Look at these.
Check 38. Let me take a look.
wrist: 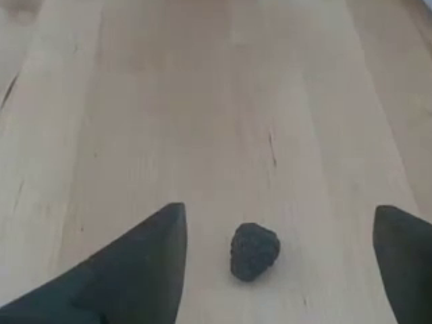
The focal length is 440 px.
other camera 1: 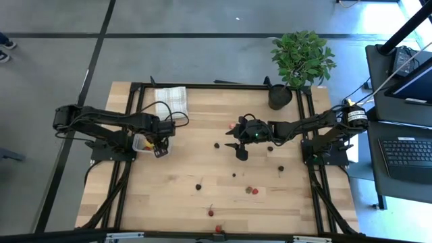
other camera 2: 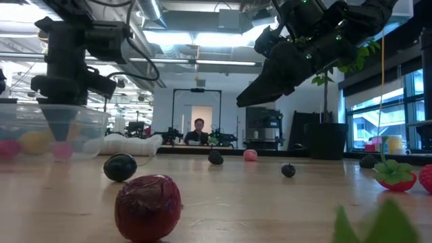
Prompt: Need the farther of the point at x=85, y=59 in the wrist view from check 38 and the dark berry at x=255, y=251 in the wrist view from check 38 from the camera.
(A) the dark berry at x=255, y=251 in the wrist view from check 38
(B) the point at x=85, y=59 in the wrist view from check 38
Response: B

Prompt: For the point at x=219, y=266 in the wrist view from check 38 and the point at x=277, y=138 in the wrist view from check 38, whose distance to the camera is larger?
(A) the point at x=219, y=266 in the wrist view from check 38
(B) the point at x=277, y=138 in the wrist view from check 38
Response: B

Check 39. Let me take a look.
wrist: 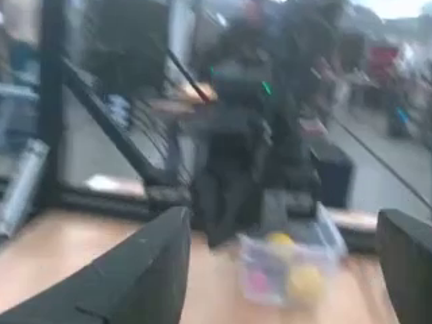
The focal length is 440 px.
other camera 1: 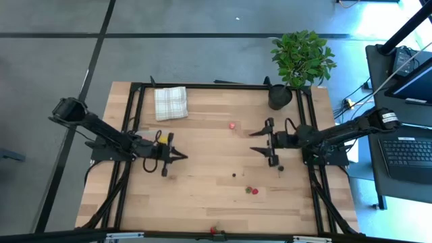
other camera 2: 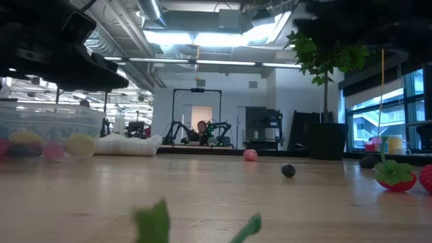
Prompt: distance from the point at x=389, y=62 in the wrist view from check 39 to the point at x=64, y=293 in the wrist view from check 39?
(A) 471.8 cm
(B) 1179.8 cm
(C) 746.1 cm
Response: A

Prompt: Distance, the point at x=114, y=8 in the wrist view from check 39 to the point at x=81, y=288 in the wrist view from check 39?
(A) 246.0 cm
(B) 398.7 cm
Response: A

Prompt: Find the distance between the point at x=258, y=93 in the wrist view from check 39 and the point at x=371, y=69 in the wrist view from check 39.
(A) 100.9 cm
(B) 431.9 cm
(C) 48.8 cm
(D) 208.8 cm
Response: B

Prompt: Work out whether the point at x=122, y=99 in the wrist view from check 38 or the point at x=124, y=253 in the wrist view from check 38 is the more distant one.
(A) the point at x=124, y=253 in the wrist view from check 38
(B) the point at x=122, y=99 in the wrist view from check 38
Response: B

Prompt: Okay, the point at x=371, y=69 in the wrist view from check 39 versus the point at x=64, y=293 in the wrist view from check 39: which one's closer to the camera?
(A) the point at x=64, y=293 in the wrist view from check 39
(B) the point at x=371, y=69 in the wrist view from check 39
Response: A

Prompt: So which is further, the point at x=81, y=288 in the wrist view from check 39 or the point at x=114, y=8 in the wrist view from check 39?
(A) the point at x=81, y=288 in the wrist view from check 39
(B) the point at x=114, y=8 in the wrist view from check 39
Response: B

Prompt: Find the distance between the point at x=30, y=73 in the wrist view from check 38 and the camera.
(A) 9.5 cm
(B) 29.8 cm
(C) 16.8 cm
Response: B

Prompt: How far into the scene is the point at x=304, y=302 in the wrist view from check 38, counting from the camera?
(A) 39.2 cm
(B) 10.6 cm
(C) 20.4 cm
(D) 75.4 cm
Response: C

